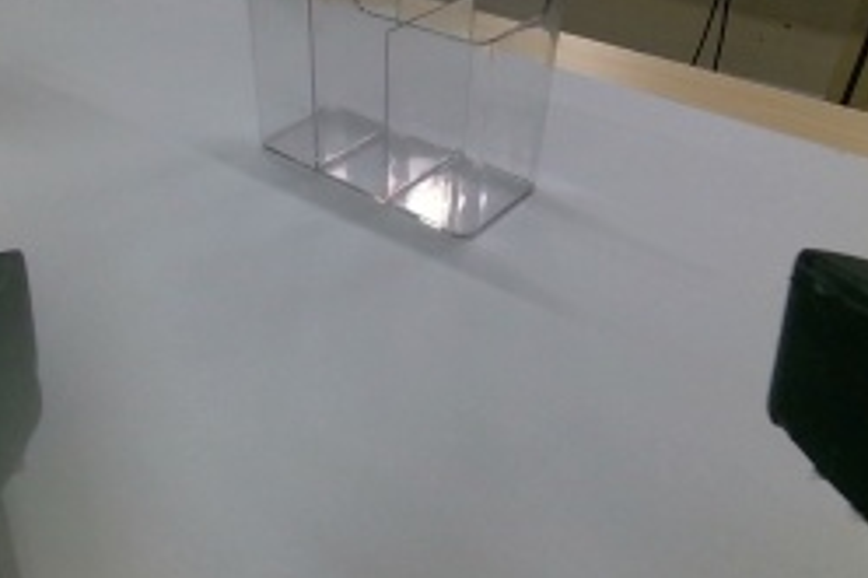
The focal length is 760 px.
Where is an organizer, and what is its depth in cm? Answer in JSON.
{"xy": [470, 5], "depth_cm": 31.7}
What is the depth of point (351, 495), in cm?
21.6
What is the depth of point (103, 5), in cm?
56.8
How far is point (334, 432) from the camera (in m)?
0.23
